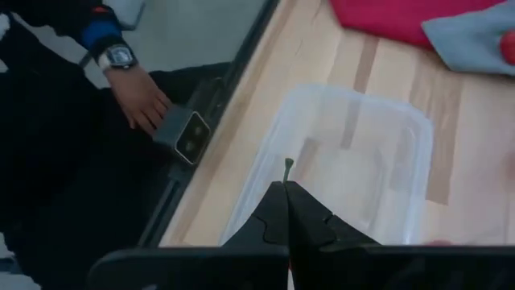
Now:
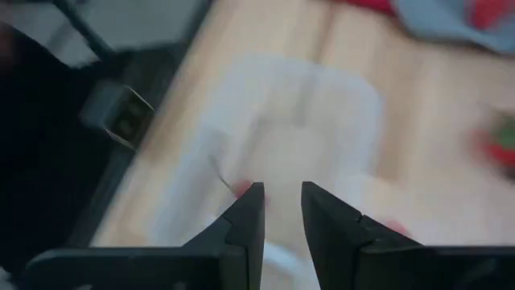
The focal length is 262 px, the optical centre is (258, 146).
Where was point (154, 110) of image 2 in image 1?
[211, 133]
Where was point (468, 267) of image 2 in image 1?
on the gripper
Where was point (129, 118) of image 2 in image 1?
[193, 138]
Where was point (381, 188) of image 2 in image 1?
[431, 207]
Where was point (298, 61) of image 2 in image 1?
[342, 90]
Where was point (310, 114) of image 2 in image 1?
[357, 138]
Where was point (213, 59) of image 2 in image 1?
[263, 86]
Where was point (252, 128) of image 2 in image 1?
[303, 150]
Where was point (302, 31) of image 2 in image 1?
[345, 63]
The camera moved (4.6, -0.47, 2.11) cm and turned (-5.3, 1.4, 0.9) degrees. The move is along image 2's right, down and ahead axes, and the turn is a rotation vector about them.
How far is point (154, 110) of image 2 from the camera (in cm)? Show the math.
In image 1: (211, 133)
Lens distortion: small
Without the rotation = (211, 133) rotated by (5.3, -1.4, -0.9) degrees = (204, 109)
Shift in x = 204 − 154 = 50 px
Pixels from centre = 204 − 258 = -54 px
Depth = (focal length × move right − pixels from centre × move ahead) ÷ shift = (262 × 4.6 − (-54) × 2.11) ÷ 50 = (1205.2 − (-113.94)) ÷ 50 = 1319.14 ÷ 50 = 26.4 cm
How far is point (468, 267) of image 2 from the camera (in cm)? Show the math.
In image 1: it moves with the camera, so can't triangulate
Estimated depth ≈ 3.5 cm
